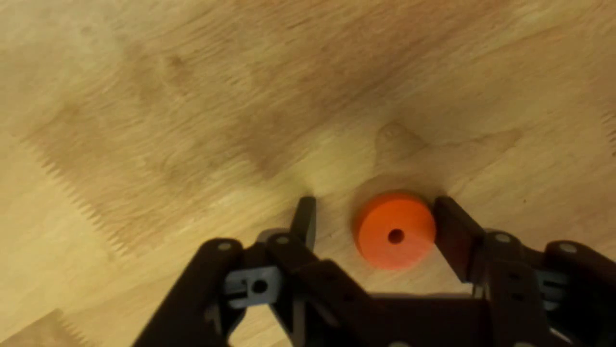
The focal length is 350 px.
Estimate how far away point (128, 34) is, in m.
0.141
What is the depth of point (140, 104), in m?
0.149
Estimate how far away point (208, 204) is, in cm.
16.4
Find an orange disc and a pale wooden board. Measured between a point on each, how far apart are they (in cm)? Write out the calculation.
Orange disc: pixel (394, 228), depth ≈ 15.9 cm
Pale wooden board: pixel (198, 110), depth ≈ 15.1 cm
Gap in the image plane ≈ 10.0 cm
Depth gap = 15.9 - 15.1 = 0.8 cm
Total distance = √(gap in the image plane² + depth gap²) = √(10.0² + 0.8²) = 10.0 cm
